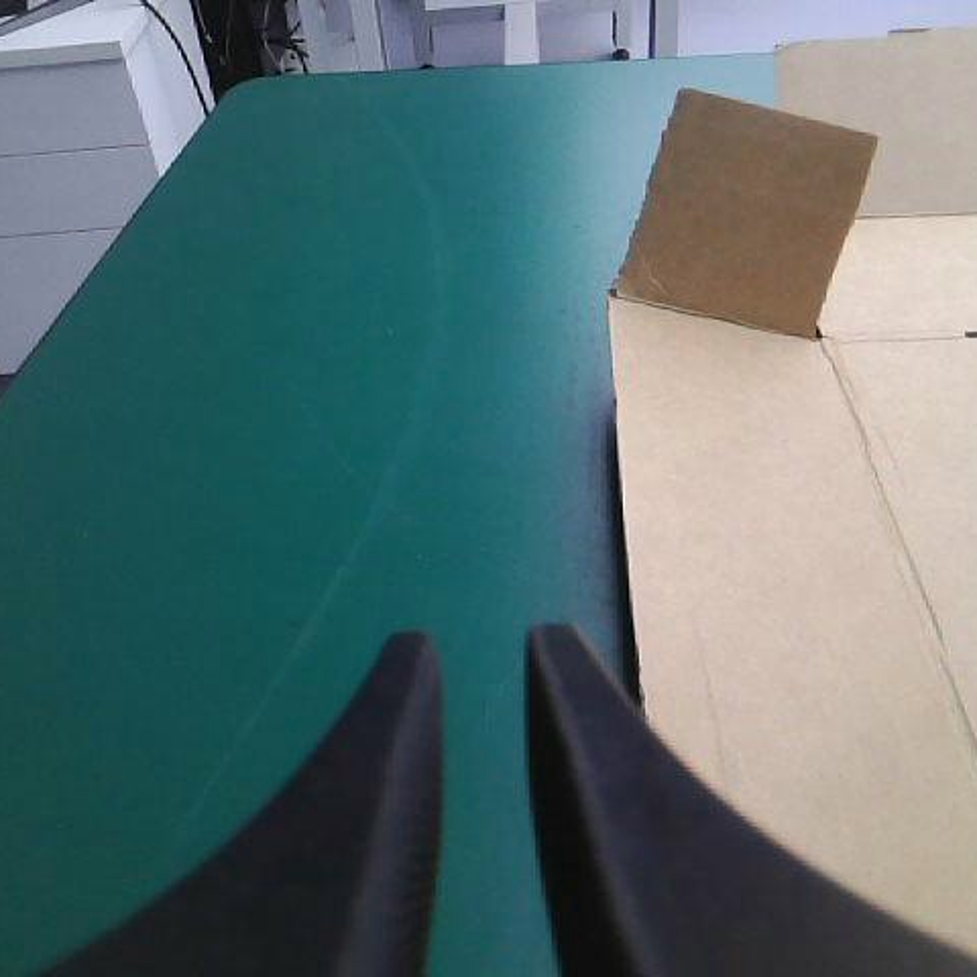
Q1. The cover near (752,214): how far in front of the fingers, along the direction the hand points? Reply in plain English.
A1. 323 mm from the fingertips.

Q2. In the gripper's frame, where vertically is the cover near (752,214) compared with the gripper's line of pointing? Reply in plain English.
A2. I'd say 10 mm up.

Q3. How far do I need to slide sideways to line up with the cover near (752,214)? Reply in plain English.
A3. My estimate is 117 mm to the right.

